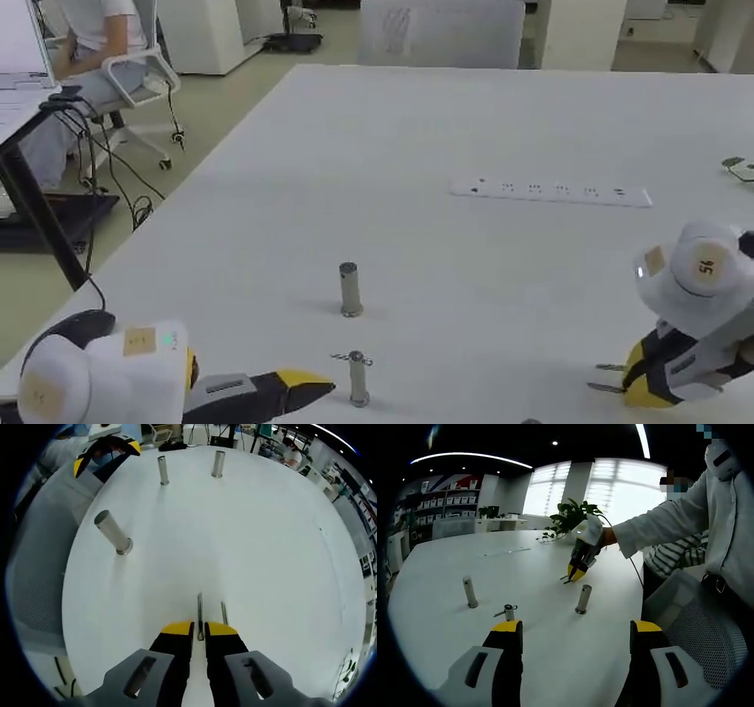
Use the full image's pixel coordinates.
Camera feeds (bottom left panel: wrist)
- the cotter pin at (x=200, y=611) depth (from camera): 13 cm.
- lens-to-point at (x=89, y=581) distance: 13 cm.
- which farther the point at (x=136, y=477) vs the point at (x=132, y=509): The point at (x=136, y=477).
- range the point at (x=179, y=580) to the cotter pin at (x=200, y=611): 4 cm.
